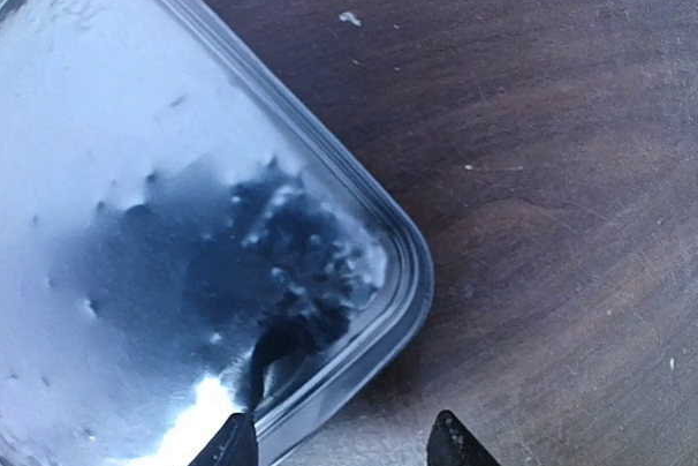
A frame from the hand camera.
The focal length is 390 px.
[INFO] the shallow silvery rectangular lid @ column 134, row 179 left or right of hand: Left
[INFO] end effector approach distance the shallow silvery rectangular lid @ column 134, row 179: 0.034 meters
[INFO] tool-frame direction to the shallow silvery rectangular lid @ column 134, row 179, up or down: Up
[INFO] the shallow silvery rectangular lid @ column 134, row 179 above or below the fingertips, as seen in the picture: Above
